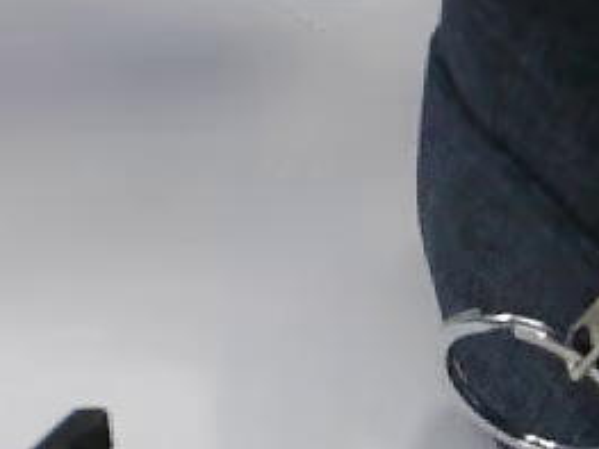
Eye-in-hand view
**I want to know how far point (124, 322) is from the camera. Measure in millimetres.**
I'd say 230 mm.

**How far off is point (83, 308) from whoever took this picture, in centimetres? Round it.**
23 cm.

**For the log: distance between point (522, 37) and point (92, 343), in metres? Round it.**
Estimated: 0.13 m.

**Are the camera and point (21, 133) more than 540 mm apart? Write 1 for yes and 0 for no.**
0

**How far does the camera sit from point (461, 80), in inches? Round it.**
6 in from the camera.

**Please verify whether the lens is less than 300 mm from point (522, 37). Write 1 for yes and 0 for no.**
1

